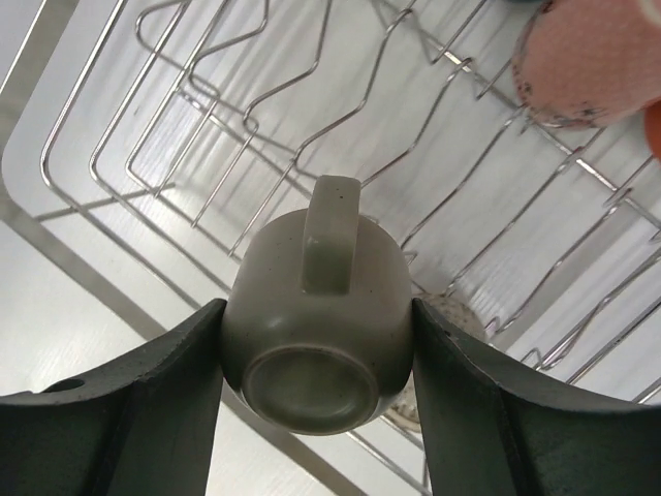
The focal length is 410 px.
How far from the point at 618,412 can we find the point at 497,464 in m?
0.03

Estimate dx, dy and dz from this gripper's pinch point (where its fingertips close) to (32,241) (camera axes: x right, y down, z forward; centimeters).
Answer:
(-12.9, -2.5, 3.0)

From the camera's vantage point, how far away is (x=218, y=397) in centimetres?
12.3

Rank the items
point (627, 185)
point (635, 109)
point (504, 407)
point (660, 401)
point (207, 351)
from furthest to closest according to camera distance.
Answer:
1. point (660, 401)
2. point (627, 185)
3. point (635, 109)
4. point (207, 351)
5. point (504, 407)

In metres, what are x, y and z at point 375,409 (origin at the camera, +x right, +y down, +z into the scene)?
(0.013, 0.046, 0.118)

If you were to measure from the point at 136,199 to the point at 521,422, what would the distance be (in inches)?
11.34

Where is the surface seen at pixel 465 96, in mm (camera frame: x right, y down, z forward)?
(80, -92, 238)

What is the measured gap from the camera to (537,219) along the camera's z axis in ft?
0.81

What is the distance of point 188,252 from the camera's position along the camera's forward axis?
0.29 meters

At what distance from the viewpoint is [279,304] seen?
0.359ft

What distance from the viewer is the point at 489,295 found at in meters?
0.26

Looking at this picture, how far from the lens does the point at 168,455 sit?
86 mm

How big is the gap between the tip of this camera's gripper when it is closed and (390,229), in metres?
0.13

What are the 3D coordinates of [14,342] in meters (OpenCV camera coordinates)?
(-0.259, 0.075, 0.328)

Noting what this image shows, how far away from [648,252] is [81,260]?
1.030 ft

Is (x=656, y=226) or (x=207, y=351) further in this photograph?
(x=656, y=226)

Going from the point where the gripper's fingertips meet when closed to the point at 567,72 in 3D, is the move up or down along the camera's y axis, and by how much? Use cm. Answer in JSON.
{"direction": "up", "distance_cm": 9.3}

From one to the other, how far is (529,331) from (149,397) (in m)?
0.25

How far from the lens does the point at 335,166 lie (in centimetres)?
26.1

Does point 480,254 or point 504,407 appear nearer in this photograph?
point 504,407

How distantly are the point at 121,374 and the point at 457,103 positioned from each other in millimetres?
228

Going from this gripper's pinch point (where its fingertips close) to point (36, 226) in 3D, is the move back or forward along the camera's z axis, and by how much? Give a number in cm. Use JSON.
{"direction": "forward", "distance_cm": 3.5}

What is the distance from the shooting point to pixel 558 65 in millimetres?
166

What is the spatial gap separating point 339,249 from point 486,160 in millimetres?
178

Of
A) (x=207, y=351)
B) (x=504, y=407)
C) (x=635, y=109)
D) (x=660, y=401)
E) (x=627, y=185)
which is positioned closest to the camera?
(x=504, y=407)

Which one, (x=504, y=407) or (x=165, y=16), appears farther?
(x=165, y=16)

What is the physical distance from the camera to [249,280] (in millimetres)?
121
